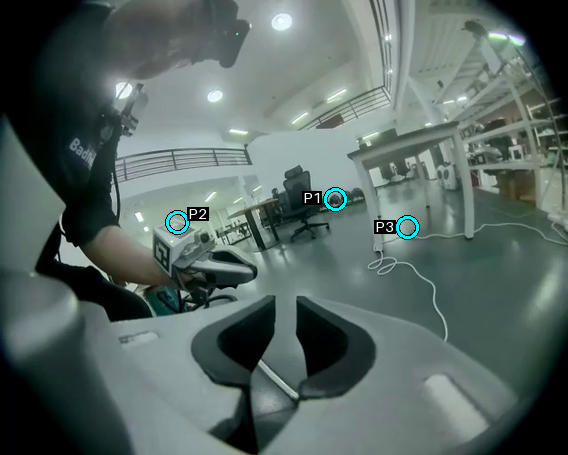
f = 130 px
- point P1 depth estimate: 3.68 m
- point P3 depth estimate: 1.06 m
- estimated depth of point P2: 0.23 m
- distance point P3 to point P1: 2.75 m
